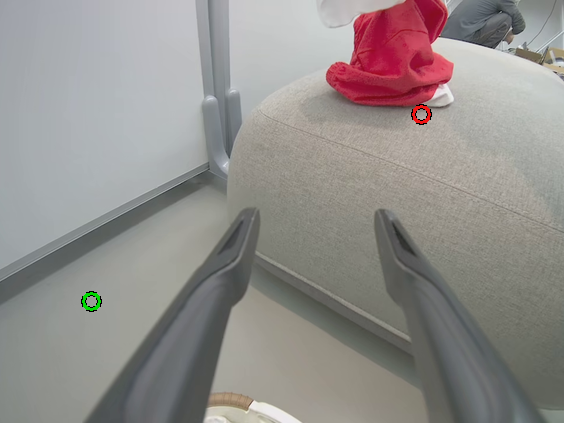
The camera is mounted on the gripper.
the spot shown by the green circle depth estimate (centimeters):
50.9
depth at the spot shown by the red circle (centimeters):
33.3
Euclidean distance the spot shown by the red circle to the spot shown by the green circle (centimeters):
58.9
